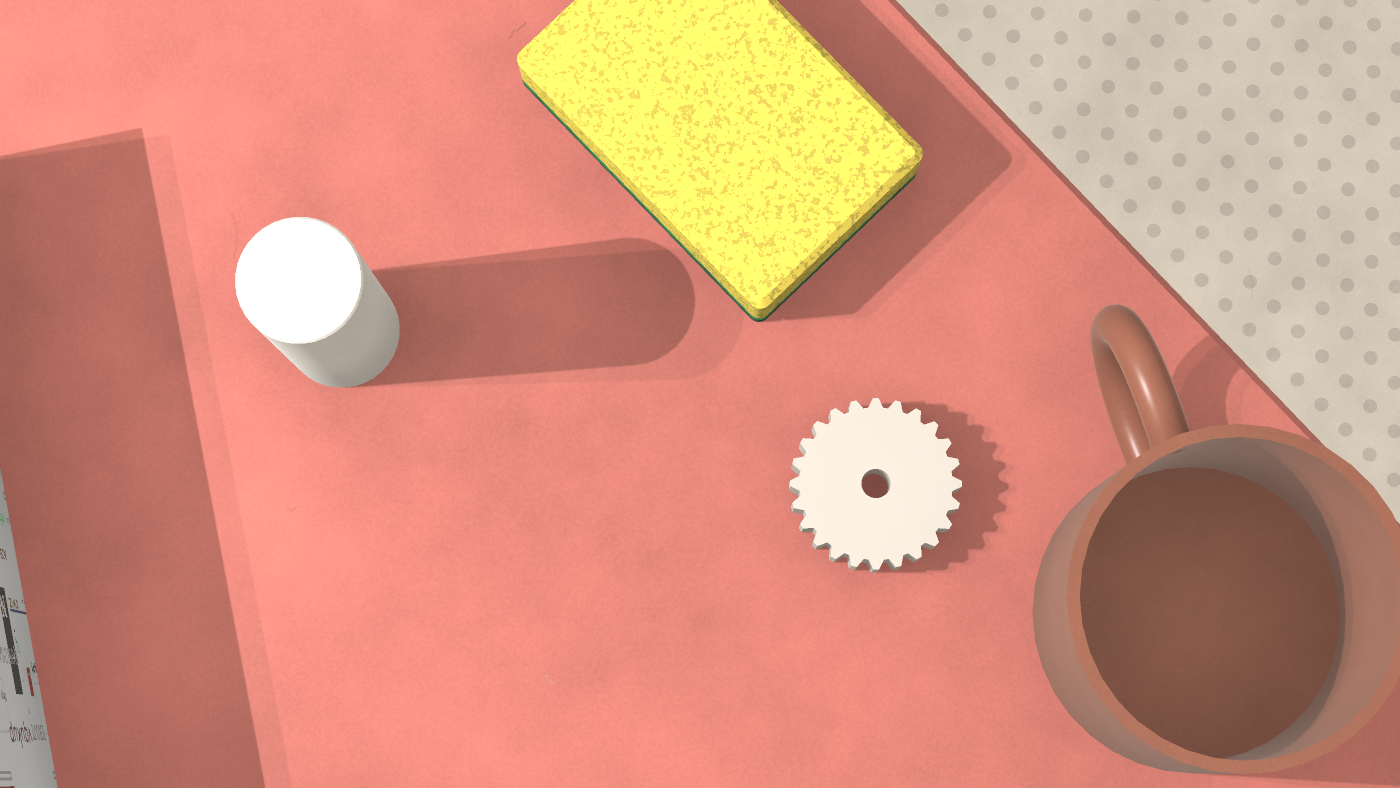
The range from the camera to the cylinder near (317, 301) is 73 cm.
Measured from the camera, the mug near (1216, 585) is 80 cm away.
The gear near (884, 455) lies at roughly 79 cm from the camera.
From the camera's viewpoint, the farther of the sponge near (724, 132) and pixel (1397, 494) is pixel (1397, 494).
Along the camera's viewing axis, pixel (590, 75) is 79 cm out.
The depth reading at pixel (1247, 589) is 80 cm.
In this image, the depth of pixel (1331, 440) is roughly 146 cm.
